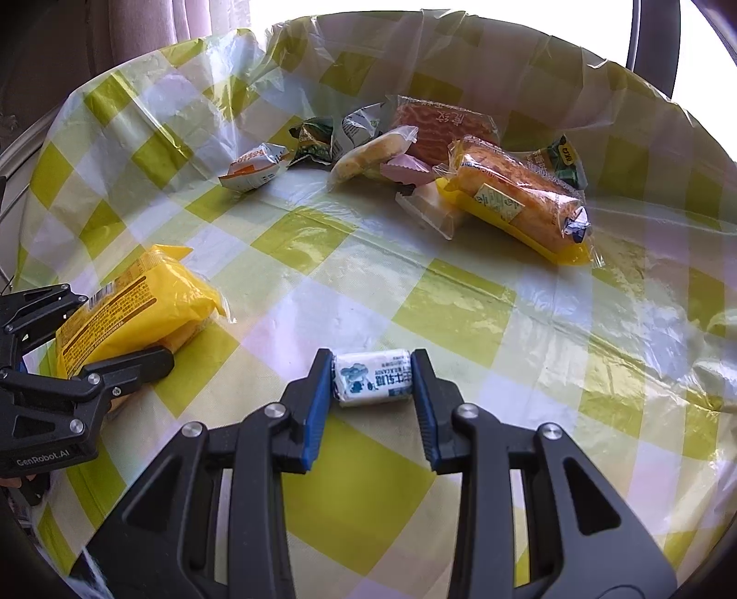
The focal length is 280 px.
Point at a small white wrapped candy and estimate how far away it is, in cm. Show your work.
Pixel: (373, 374)
Endpoints: (370, 352), (374, 403)
Apparent size = √((374 − 370)² + (403 − 352)²) = 51 px
Actual size ≈ 2.1 cm
Distance from the camera = focal length × actual size / apparent size = 280 × 2.1 / 51 = 11.5 cm
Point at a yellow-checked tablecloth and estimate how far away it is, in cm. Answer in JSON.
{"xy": [451, 304], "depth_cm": 14.9}
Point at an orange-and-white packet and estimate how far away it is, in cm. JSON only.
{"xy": [253, 166], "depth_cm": 21.0}
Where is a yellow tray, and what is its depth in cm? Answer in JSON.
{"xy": [516, 198], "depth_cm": 15.1}
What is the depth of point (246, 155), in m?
0.21
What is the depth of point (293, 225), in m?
0.19
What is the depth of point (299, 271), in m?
0.17
